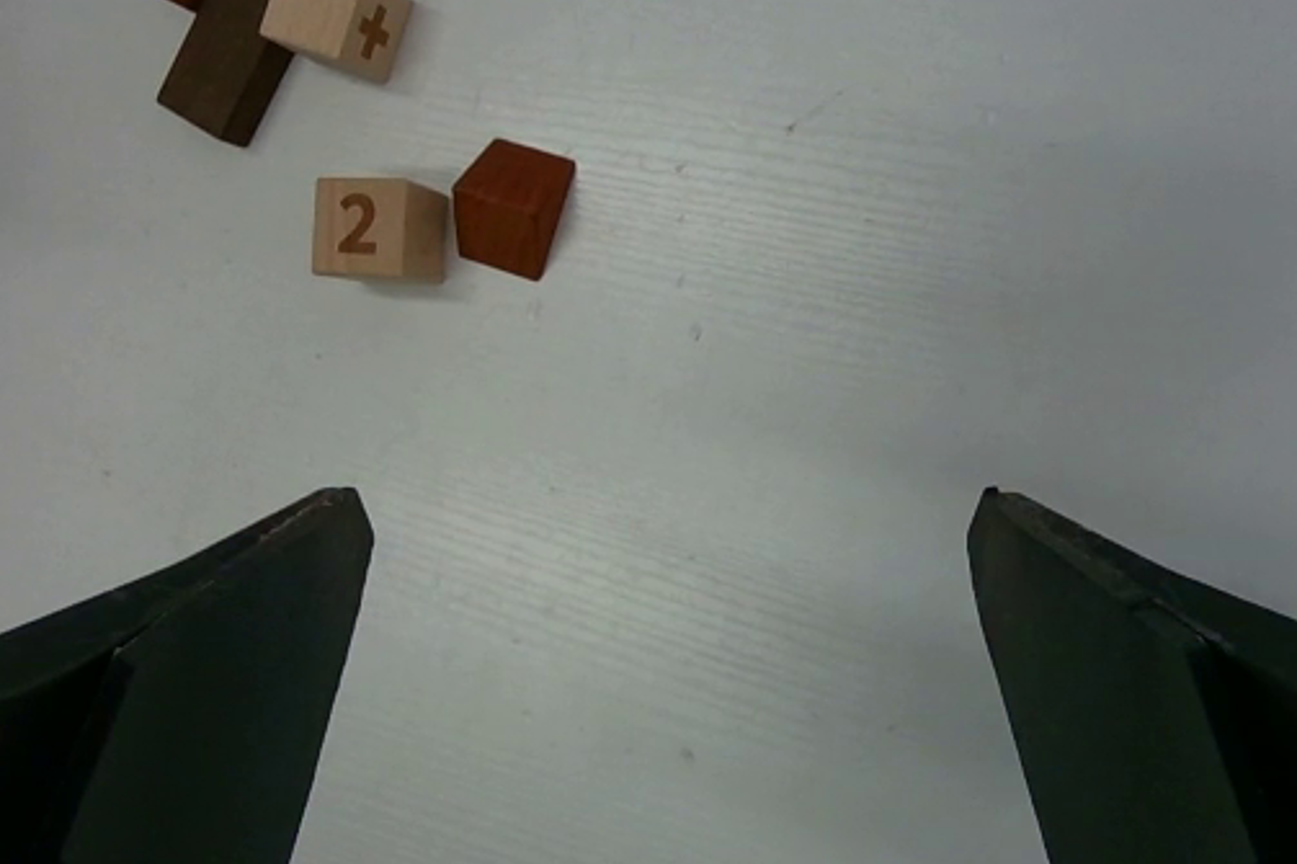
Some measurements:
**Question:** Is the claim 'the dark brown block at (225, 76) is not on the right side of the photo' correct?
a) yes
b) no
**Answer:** a) yes

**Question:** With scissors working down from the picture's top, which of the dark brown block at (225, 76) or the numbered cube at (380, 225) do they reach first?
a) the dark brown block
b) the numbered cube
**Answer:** a) the dark brown block

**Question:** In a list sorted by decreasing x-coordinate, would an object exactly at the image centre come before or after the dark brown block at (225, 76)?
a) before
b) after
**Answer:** a) before

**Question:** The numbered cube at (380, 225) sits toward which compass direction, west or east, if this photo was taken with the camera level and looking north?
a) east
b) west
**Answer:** b) west

